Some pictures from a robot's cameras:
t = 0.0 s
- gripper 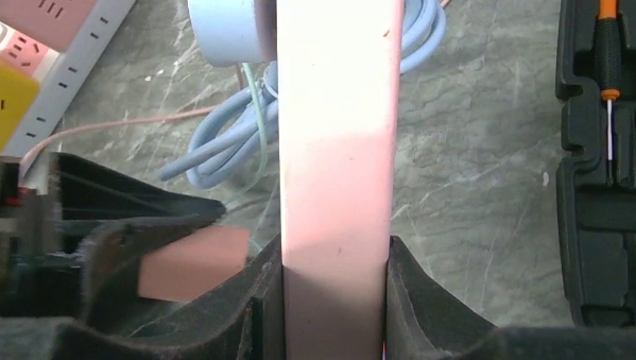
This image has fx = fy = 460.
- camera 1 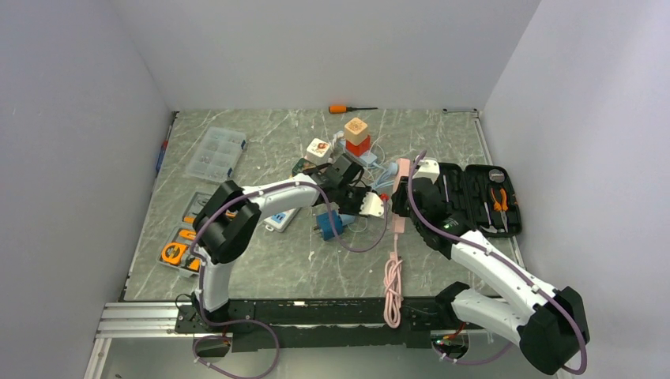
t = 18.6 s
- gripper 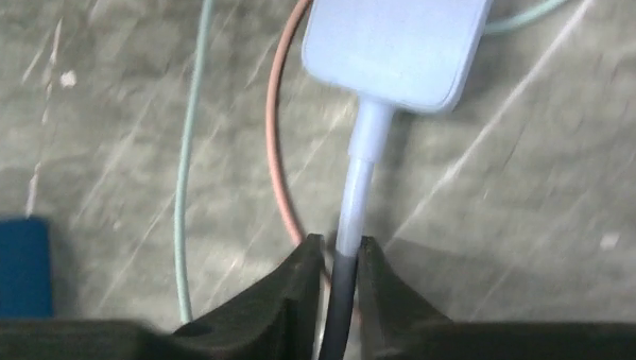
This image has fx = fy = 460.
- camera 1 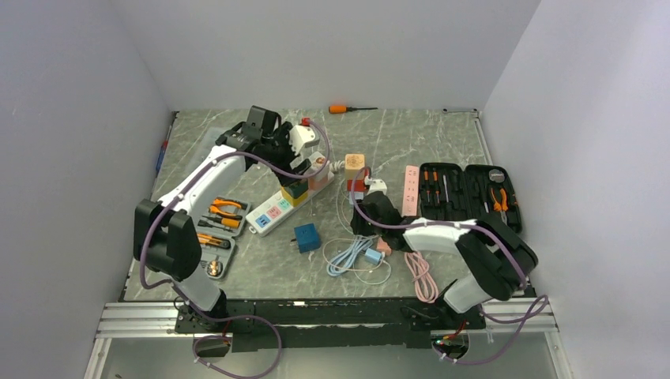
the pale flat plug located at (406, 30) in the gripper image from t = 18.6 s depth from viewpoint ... 12 centimetres
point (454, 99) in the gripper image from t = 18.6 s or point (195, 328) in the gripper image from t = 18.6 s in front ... Point (195, 328) in the gripper image from t = 18.6 s
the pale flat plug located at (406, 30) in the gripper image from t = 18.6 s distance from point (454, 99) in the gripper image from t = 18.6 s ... 2 centimetres
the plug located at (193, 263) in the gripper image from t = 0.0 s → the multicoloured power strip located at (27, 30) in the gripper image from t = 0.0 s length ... 20 centimetres
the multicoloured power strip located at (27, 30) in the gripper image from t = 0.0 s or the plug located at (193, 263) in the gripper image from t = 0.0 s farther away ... The multicoloured power strip
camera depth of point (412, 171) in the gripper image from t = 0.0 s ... 28 centimetres
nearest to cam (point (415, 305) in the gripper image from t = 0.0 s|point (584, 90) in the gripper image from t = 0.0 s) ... Point (415, 305) in the gripper image from t = 0.0 s
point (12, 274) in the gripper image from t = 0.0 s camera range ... 13 centimetres
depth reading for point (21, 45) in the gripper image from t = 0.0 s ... 34 centimetres
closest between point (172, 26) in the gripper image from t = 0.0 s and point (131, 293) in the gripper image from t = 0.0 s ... Point (131, 293) in the gripper image from t = 0.0 s
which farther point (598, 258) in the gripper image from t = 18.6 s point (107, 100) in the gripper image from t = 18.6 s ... Point (107, 100) in the gripper image from t = 18.6 s
